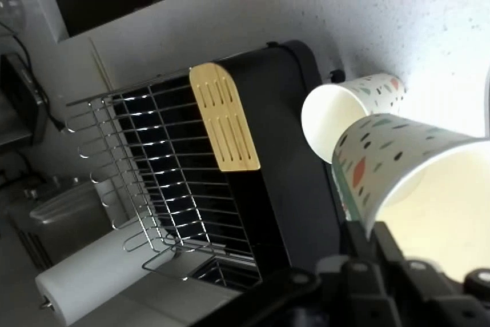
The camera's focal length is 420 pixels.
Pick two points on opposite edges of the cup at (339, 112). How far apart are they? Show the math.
True size ≈ 12.4 cm
Endpoints: (305, 137), (393, 75)
Apparent size = √((393 - 305)² + (137 - 75)²) = 108 px
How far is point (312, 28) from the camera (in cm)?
53.2
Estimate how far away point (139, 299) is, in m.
1.147
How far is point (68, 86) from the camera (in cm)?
104.5
